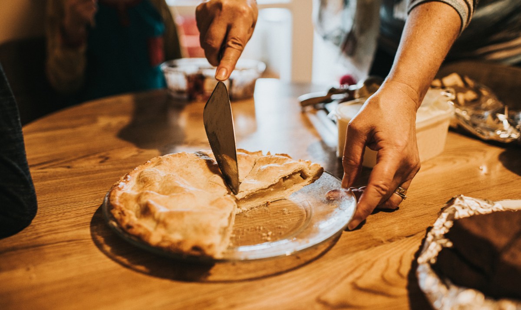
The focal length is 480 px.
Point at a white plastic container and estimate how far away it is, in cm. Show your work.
Position in the image: (424, 125)
Edges: (338, 129), (450, 121)
Size in pixels = sqrt((450 - 338)**2 + (129 - 121)**2) = 112 px
Real size ~ 14.9 cm
Distance from the camera = focal length * real size / size in pixels = 480 * 14.9 / 112 = 63.9 cm
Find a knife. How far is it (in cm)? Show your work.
Position in the image: (222, 134)
Edges: (217, 82), (234, 193)
Size in pixels = sqrt((234 - 217)**2 + (193 - 82)**2) = 112 px
Real size ~ 12.7 cm
Distance from the camera = focal length * real size / size in pixels = 480 * 12.7 / 112 = 54.4 cm
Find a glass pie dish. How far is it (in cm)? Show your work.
Position in the image: (274, 224)
Edges: (120, 236), (354, 211)
Size in pixels = sqrt((354 - 120)**2 + (236 - 211)**2) = 235 px
Real size ~ 22.7 cm
Distance from the camera = focal length * real size / size in pixels = 480 * 22.7 / 235 = 46.4 cm
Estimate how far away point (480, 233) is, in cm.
39.0
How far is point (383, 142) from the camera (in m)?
0.500
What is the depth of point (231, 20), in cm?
61.4
